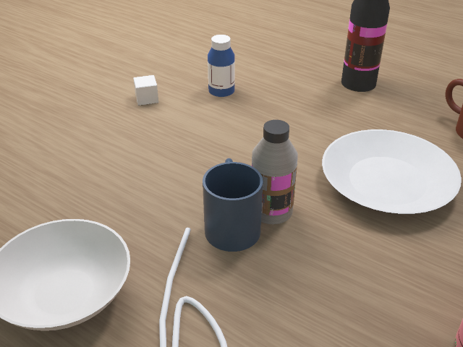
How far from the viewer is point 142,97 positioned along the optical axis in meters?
0.930

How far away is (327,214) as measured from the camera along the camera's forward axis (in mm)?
734

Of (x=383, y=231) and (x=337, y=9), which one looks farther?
(x=337, y=9)

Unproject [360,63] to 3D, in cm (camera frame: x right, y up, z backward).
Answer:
(21.2, 18.0, -94.1)

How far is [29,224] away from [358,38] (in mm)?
571

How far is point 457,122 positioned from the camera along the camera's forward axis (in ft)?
2.879

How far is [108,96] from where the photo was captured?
0.961 meters

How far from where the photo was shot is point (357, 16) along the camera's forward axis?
900 mm

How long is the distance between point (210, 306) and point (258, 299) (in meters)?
0.054

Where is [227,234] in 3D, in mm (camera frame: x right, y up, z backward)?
(-5, -71, -666)

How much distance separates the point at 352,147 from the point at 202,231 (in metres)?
0.263

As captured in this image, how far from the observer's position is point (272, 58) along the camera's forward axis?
106.5 centimetres

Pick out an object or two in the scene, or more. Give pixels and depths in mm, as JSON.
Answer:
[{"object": "bottle", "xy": [276, 171], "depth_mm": 667}, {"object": "plate", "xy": [391, 171], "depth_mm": 796}]

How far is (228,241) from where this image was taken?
0.673 metres

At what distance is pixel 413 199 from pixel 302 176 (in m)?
0.149

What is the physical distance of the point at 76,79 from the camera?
1005 millimetres

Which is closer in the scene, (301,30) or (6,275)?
(6,275)

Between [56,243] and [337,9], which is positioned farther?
[337,9]
